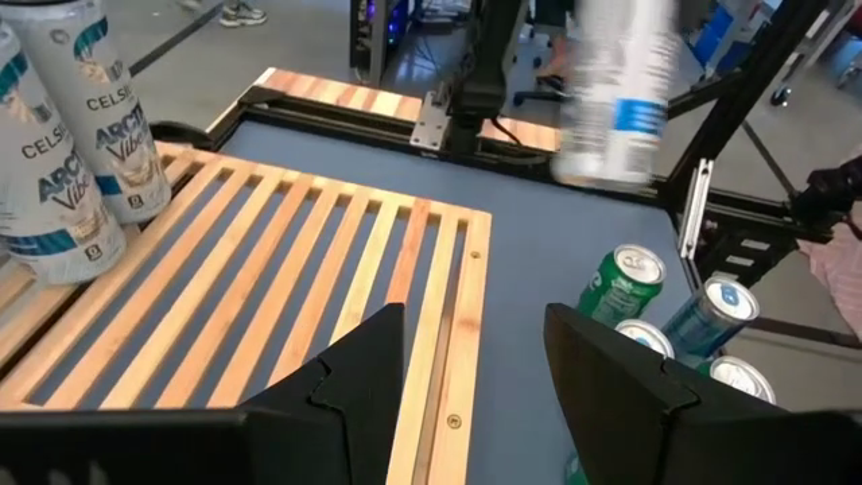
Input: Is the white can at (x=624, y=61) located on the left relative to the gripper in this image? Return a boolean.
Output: false
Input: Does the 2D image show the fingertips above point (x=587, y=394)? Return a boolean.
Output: true
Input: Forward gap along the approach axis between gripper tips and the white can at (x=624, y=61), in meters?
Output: 0.17 m
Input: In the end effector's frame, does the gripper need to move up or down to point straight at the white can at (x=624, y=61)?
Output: up
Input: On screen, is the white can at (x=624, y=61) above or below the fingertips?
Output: above
